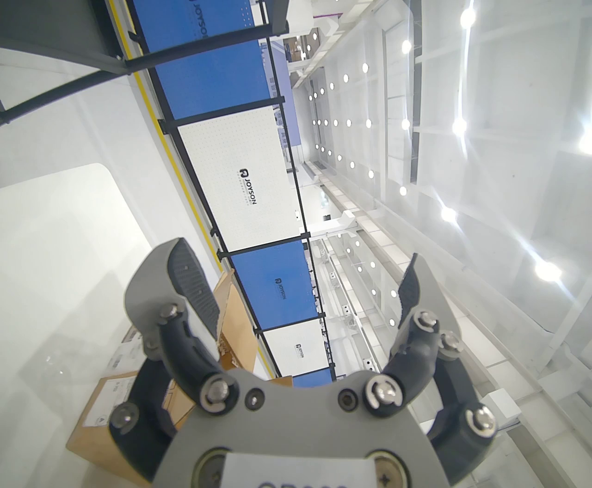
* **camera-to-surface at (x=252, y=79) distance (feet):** 6.9
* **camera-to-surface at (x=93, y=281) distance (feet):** 1.3
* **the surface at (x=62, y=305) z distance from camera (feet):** 1.1
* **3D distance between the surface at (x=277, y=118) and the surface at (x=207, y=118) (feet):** 2.4
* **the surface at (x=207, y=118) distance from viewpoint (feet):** 7.3
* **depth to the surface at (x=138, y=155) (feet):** 5.7
